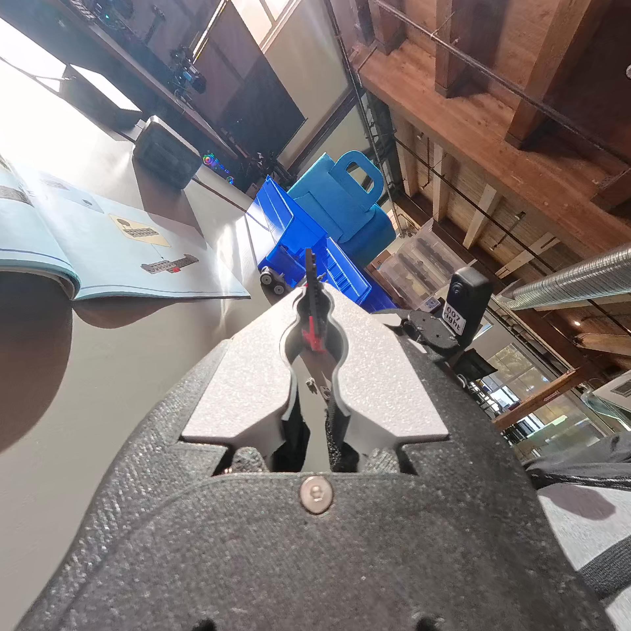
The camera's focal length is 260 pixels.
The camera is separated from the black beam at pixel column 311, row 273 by 13.0 centimeters.
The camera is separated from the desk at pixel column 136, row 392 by 14.7 centimeters.
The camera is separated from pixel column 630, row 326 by 417.9 centimeters.
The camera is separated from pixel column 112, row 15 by 161.6 centimeters.
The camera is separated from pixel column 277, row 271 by 43.5 centimeters.
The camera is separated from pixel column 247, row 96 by 362.8 centimeters.
